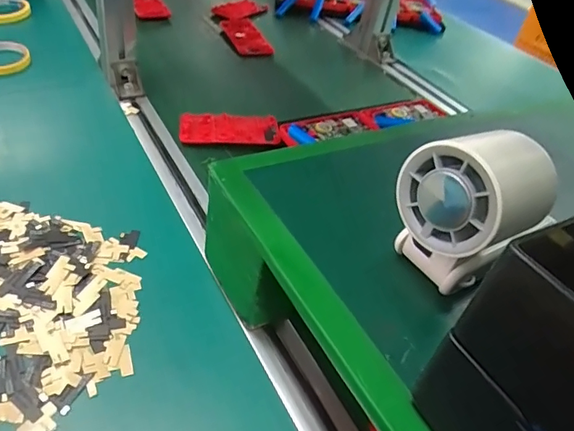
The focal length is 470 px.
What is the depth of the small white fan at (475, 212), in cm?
26.6
